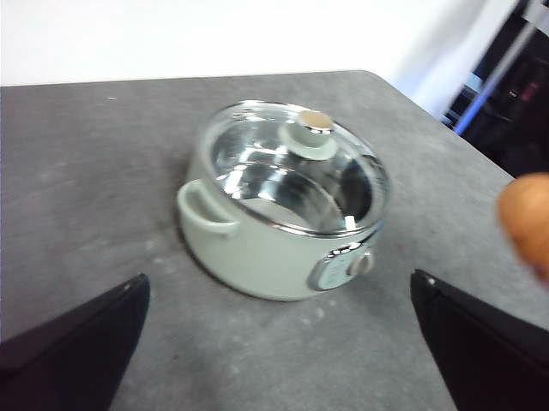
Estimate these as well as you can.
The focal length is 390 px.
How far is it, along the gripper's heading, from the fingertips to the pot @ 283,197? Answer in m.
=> Close to 0.427 m.
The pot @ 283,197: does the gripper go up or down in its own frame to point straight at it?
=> In the gripper's own frame, the vertical direction toward the pot @ 283,197 is down.
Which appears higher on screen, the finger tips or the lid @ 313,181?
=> In the image, the lid @ 313,181 appears higher than the finger tips.
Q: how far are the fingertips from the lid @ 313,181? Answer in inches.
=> About 17.5 in.
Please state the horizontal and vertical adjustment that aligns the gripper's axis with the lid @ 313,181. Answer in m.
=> The gripper should go 0.048 m right and 0.094 m down.
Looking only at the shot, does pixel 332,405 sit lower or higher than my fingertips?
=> In the shot, pixel 332,405 appears lower than the fingertips.
